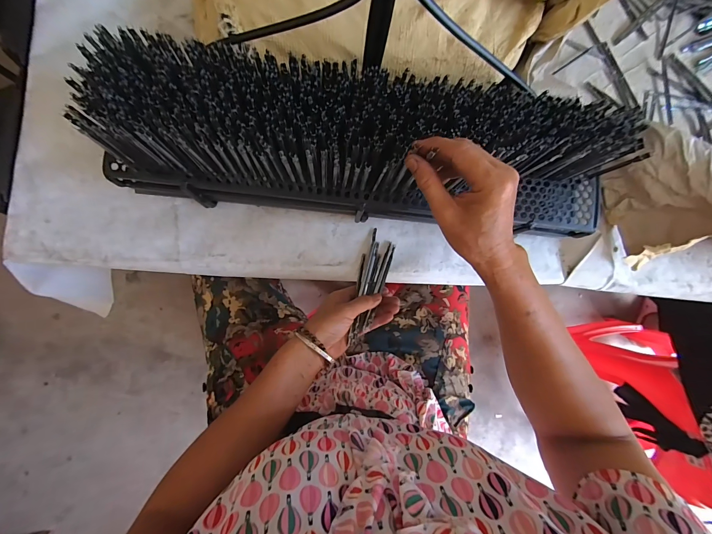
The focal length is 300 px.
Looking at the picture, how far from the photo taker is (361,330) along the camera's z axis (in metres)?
0.403

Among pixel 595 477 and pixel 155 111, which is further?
pixel 155 111

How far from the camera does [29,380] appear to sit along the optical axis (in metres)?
0.912

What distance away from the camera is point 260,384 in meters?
0.333

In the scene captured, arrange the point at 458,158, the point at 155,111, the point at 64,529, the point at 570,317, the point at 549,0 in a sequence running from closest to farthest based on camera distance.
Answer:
the point at 458,158, the point at 155,111, the point at 549,0, the point at 64,529, the point at 570,317

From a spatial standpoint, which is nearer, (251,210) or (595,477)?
(595,477)

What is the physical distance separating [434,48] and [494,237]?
264 millimetres

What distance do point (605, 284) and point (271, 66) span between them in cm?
55.4

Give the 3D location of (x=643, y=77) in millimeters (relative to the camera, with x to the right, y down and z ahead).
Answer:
(491, -323, 519)

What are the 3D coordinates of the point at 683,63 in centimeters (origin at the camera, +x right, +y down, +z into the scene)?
(57.3, -35.6, 53.1)

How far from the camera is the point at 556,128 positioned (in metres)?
0.316

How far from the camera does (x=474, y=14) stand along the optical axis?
0.360m

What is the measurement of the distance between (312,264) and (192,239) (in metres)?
0.170

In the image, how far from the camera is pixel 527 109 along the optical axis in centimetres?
31.5

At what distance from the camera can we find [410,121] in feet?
0.992

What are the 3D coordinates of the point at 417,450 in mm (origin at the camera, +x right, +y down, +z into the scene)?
(55, 165, 273)

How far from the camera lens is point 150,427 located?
3.133 feet

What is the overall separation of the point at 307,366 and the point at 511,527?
22.9 centimetres

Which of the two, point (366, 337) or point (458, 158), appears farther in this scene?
point (366, 337)

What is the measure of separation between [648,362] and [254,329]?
905mm

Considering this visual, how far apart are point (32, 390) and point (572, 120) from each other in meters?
1.435

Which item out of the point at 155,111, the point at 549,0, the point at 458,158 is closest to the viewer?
the point at 458,158

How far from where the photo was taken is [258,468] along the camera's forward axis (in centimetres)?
24.6
